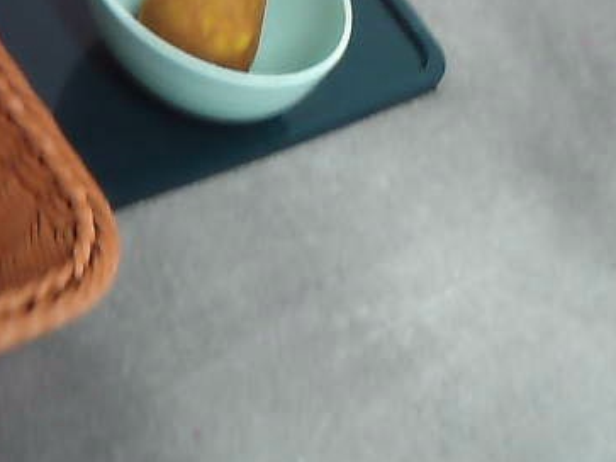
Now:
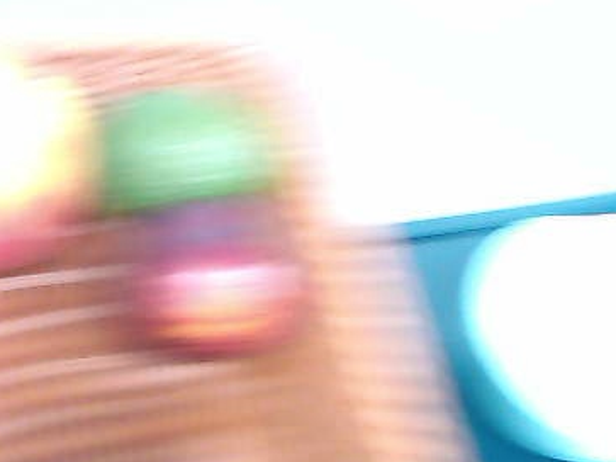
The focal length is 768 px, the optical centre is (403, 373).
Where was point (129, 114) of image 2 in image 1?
out of view
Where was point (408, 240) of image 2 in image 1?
out of view
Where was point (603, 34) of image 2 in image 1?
out of view
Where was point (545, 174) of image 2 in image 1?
out of view
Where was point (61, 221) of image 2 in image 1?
out of view
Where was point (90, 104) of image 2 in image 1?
out of view
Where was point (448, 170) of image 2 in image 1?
out of view
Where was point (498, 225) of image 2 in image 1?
out of view
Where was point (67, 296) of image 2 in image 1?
out of view
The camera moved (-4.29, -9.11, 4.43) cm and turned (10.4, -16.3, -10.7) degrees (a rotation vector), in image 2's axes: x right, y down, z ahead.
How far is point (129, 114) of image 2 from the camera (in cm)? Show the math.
Same point in image 1: out of view, so can't triangulate
Estimated depth ~ 30.1 cm
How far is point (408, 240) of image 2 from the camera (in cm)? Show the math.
Same point in image 1: out of view, so can't triangulate
Estimated depth ~ 39.2 cm
